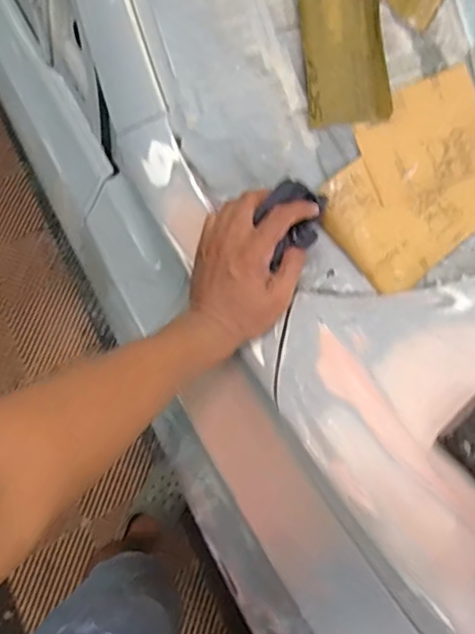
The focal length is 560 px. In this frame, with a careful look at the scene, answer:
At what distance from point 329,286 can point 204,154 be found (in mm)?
189

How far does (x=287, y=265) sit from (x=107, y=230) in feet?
0.917

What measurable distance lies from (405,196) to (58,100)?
455 mm

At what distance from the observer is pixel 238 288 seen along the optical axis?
50.2 cm

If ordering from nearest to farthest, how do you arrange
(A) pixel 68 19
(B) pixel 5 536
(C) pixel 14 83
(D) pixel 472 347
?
(B) pixel 5 536, (D) pixel 472 347, (A) pixel 68 19, (C) pixel 14 83

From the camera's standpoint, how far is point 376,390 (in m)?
0.547

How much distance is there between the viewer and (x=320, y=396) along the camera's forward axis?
549mm

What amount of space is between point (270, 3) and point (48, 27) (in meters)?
0.289

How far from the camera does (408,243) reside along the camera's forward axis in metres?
0.572

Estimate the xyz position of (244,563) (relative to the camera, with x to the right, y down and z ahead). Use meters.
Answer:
(0.010, 0.295, 0.702)

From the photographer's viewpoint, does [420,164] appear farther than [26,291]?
No

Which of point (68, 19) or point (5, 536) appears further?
point (68, 19)

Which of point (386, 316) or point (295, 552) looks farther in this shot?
point (295, 552)

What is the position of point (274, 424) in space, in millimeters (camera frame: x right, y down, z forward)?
(40, 112, 595)

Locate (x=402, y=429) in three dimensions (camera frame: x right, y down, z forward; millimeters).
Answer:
(160, 107, 541)

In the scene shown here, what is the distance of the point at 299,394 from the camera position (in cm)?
55.2

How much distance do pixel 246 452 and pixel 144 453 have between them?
2.682 feet

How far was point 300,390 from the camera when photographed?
552mm

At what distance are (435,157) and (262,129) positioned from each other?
0.188 m

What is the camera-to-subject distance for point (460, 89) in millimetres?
559

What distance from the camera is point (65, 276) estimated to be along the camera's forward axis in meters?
1.603

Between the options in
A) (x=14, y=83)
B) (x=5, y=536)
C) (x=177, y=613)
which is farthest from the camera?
(x=177, y=613)

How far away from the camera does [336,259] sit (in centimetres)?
57.2
